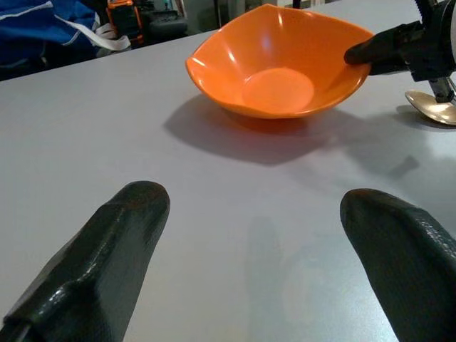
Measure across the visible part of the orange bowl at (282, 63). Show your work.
Physical size ≈ 18.6 cm
Opposite edges: (195, 51), (367, 76)
Size in the image = sqrt((367 - 195)^2 + (76 - 51)^2) = 174 px
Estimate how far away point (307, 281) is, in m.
0.179
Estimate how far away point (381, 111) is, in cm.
31.4
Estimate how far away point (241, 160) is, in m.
0.278
